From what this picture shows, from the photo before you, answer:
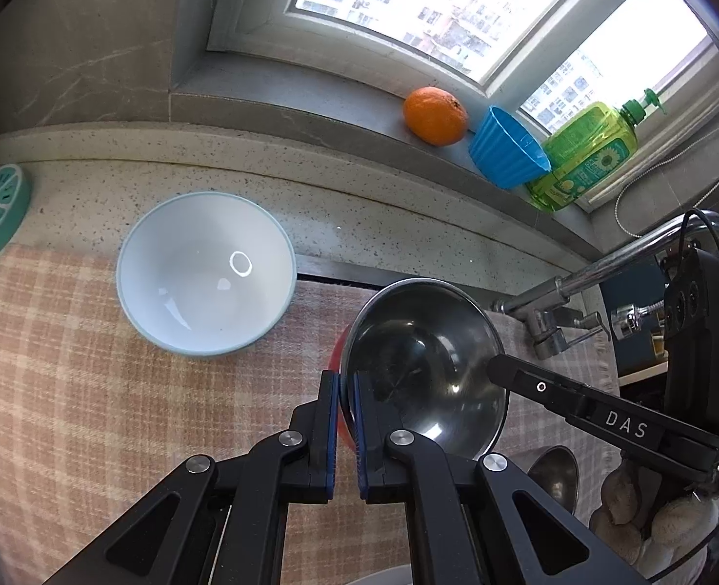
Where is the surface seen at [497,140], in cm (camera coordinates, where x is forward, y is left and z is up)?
(29.5, -16.4, 17.9)

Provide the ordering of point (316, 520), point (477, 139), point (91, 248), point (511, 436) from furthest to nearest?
point (477, 139), point (511, 436), point (91, 248), point (316, 520)

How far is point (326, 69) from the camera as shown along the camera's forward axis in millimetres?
291

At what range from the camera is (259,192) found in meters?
0.292

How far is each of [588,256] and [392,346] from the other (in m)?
0.590

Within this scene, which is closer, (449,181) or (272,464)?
(272,464)

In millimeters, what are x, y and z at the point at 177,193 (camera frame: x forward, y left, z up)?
(251, 182, 102)

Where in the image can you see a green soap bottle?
[590, 154]

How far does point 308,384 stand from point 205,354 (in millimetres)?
92

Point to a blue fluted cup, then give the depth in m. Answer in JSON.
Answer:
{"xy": [507, 154], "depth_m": 0.296}

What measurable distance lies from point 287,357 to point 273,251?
0.077 meters

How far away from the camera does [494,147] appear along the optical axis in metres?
0.303

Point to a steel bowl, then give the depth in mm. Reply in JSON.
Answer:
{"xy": [429, 347], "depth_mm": 186}

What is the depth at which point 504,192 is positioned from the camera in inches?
14.09

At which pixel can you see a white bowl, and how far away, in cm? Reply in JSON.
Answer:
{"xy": [204, 280], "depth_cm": 18.2}

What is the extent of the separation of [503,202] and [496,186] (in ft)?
0.112

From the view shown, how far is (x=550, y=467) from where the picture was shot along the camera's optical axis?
20.5cm

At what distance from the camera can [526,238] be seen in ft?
1.426

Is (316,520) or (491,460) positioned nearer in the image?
(491,460)

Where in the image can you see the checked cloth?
(83, 392)

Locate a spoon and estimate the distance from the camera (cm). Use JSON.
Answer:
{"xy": [553, 474], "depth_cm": 20.8}

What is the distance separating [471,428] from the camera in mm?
153

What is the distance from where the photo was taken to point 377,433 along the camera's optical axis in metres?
0.080
